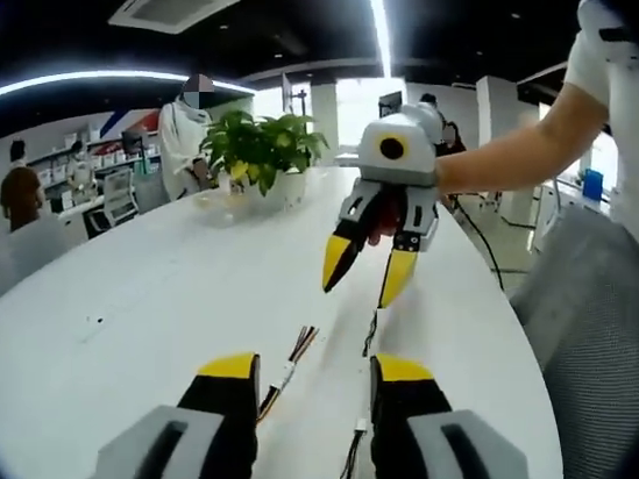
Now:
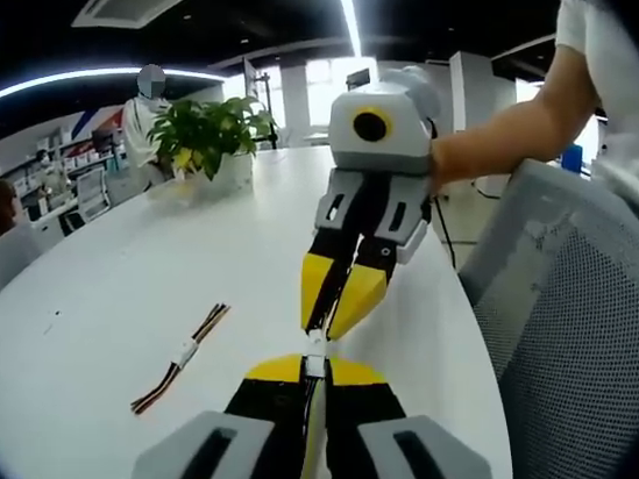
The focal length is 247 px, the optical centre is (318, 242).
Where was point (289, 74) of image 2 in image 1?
[319, 92]
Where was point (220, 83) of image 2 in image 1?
[250, 95]
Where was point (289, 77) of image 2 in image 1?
[319, 94]
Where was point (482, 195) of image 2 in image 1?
[505, 222]
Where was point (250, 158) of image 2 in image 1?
[304, 178]
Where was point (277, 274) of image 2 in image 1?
[358, 297]
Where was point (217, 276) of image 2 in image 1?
[294, 295]
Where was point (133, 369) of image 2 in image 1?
hidden
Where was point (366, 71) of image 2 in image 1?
[398, 93]
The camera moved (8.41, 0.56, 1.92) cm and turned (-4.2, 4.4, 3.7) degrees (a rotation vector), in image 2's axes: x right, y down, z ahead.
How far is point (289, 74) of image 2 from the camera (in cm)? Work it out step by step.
Match in image 1: (319, 92)
Lens distortion: too large to triangulate
Depth by eye: about 453.1 cm
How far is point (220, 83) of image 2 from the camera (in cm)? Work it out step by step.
Match in image 1: (250, 95)
Lens distortion: too large to triangulate
Depth by eye: about 468.3 cm
